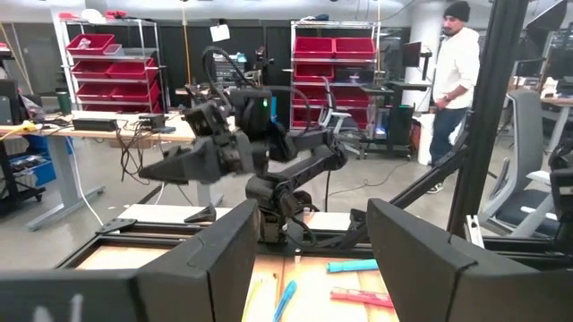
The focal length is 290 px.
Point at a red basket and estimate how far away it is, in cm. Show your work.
Pixel: (102, 39)
Edges: (68, 44), (108, 44)
Apparent span = 108 - 68 = 40 px
Real span ≈ 47.3 cm
Depth = focal length · real span / apparent span = 290 · 47.3 / 40 = 342.9 cm
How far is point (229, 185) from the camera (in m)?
2.958
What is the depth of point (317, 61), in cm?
435.8
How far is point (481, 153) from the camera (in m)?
0.498
